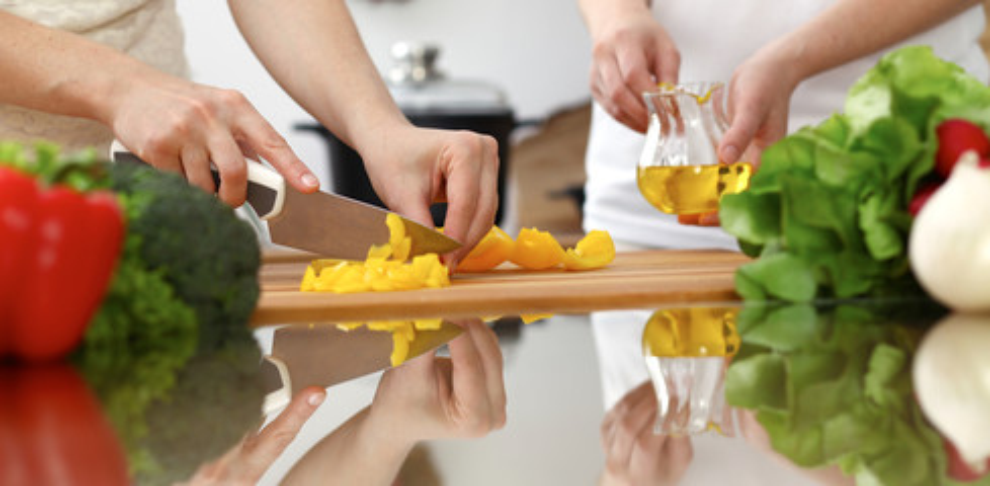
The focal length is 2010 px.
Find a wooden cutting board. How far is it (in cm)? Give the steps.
Pixel: (507, 290)
Edges: (260, 302), (729, 278)
Size in pixels = sqrt((729 - 260)^2 + (302 - 278)^2) = 470 px
True size: about 33.3 cm
Depth = focal length * true size / size in pixels = 2010 * 33.3 / 470 = 142.4 cm
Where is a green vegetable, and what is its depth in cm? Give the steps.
Pixel: (193, 248)
Edges: (132, 165), (245, 325)
Size in pixels = sqrt((245 - 132)^2 + (325 - 165)^2) = 196 px
True size: about 12.0 cm
Depth = focal length * true size / size in pixels = 2010 * 12.0 / 196 = 123.1 cm
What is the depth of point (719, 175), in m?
1.621
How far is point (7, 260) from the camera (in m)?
1.077
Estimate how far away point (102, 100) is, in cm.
150.4
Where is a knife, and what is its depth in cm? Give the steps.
Pixel: (322, 215)
Edges: (112, 154), (456, 248)
Size in pixels = sqrt((456 - 112)^2 + (248 - 154)^2) = 357 px
True size: about 26.8 cm
Depth = focal length * true size / size in pixels = 2010 * 26.8 / 357 = 150.9 cm
